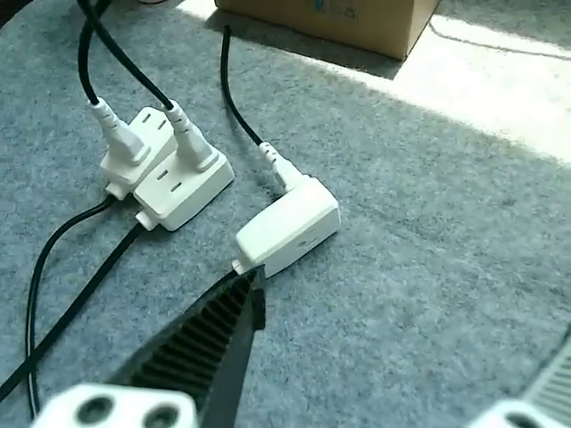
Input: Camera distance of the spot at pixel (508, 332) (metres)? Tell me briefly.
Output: 0.172 meters from the camera.
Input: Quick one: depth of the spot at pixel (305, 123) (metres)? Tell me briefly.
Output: The spot at pixel (305, 123) sits about 0.239 meters away.
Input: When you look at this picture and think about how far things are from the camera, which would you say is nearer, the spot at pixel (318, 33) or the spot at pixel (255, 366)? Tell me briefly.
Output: The spot at pixel (255, 366) is closer to the camera.
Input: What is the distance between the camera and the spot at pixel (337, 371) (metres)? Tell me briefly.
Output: Its depth is about 0.174 meters.
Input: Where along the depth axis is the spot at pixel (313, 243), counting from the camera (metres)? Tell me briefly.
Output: 0.194 meters or so.
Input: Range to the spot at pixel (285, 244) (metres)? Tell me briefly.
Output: Approximately 0.177 meters.
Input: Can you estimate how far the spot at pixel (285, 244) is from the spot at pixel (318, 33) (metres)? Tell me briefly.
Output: It's about 0.162 meters.
